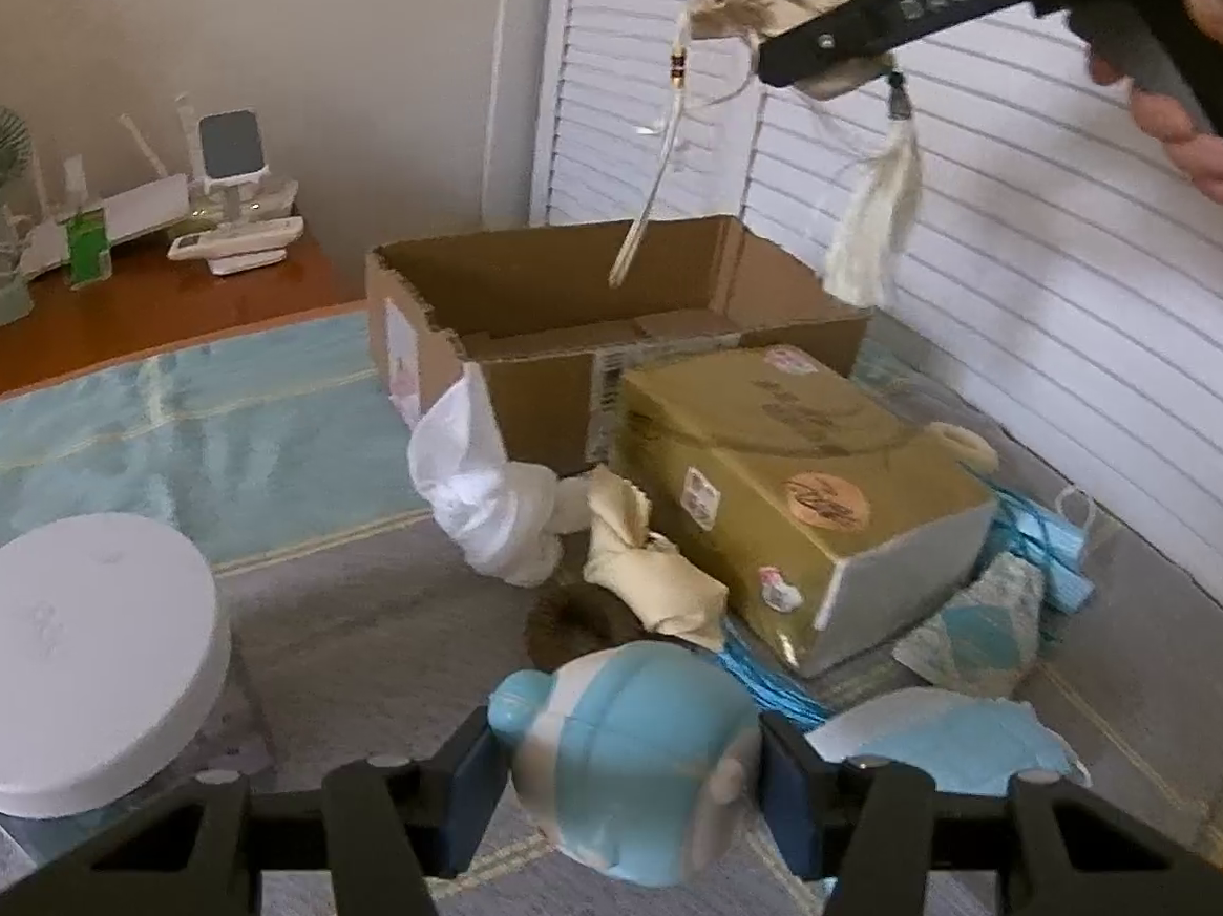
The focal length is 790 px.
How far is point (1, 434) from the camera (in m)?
0.32
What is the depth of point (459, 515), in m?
0.26
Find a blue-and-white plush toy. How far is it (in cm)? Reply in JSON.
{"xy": [631, 760], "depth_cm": 12.0}
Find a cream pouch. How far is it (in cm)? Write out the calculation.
Position in the image: (652, 571)
Edge pixels: (586, 505), (712, 651)
Apparent span = √((712 − 586)² + (651 − 505)²) = 193 px
Physical span ≈ 6.9 cm
Depth = focal length × physical span / apparent span = 790 × 6.9 / 193 = 28.2 cm
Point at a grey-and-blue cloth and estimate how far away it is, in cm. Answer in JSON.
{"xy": [148, 434], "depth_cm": 33.5}
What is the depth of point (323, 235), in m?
0.90
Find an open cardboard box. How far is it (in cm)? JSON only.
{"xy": [599, 314], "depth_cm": 45.0}
